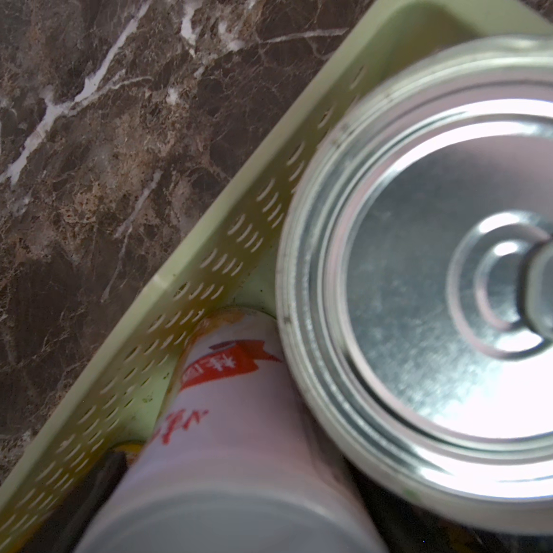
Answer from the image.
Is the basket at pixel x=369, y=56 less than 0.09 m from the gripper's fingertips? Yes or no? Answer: no
